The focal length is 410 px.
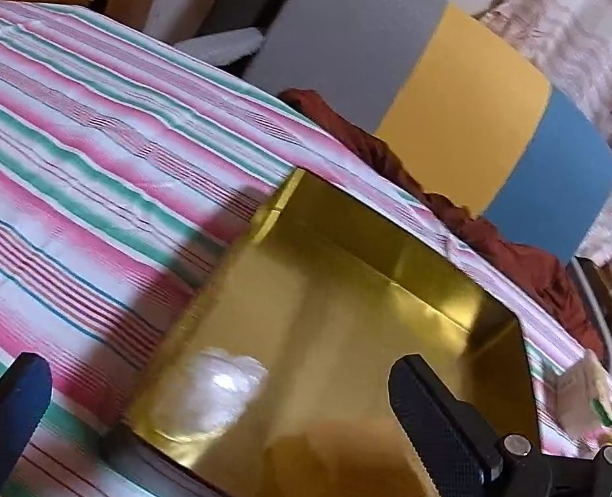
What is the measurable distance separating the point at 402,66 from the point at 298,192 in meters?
0.774

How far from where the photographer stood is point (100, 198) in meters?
0.273

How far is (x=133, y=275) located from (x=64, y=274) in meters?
0.046

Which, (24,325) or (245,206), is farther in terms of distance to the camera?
(245,206)

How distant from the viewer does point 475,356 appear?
0.383m

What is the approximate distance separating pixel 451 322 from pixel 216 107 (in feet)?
1.202

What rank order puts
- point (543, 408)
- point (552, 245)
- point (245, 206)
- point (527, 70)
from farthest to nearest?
point (552, 245) > point (527, 70) > point (543, 408) > point (245, 206)

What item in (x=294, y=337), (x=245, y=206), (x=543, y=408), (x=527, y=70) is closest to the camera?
(x=294, y=337)

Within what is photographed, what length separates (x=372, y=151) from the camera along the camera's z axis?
670 mm

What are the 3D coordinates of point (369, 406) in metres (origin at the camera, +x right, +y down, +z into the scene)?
(0.048, 0.109, 0.268)

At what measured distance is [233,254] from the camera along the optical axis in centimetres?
22.9

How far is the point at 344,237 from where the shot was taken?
1.221 feet

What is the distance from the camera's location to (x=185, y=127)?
40.5cm

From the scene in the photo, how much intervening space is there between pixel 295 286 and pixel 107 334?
0.496ft

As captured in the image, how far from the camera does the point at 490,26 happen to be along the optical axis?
1.044 m

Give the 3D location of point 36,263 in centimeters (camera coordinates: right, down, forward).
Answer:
(-16.0, 1.0, 20.5)

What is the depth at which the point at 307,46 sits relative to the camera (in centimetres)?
96.5

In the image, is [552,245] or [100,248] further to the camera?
[552,245]

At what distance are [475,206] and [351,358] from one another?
912mm

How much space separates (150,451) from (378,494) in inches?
4.57

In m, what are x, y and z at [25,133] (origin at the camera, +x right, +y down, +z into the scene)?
(-0.235, -0.100, 0.275)

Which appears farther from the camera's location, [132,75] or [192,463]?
[132,75]

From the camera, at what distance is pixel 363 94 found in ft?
3.248
